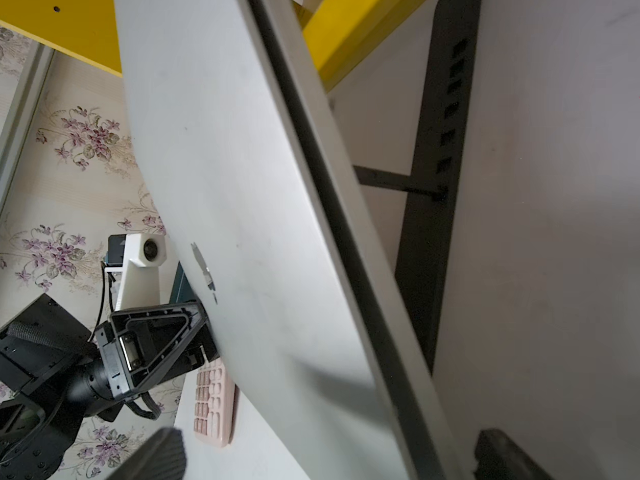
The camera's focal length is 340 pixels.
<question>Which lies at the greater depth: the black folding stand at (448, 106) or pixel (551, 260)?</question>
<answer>the black folding stand at (448, 106)</answer>
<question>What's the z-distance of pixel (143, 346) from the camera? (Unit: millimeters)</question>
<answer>283 mm</answer>
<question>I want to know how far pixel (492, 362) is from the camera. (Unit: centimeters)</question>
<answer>12.1 cm</answer>
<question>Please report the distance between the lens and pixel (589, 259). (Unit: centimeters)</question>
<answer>10.2 cm</answer>
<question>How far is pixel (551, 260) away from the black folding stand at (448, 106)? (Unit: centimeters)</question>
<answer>8.6 cm</answer>
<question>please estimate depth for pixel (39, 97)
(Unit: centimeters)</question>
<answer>65.5 cm</answer>
